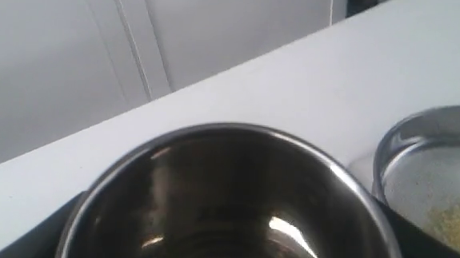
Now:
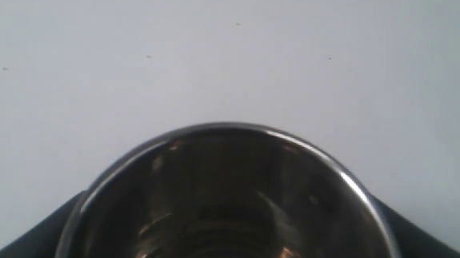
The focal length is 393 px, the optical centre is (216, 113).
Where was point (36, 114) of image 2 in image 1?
out of view
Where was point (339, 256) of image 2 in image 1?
on the gripper
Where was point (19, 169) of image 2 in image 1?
out of view
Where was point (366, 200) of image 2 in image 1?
on the gripper
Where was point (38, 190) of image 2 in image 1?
out of view
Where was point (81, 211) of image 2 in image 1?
on the gripper
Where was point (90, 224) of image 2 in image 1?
on the gripper
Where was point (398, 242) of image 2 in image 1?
on the gripper
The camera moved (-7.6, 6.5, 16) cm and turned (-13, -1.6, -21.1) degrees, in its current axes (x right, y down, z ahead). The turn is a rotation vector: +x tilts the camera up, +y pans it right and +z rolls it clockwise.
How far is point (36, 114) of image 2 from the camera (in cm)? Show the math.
Same point in image 1: out of view, so can't triangulate
Estimated depth: about 19.4 cm
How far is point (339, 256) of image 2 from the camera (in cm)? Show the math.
Same point in image 1: it moves with the camera, so can't triangulate
Estimated depth: about 11.1 cm
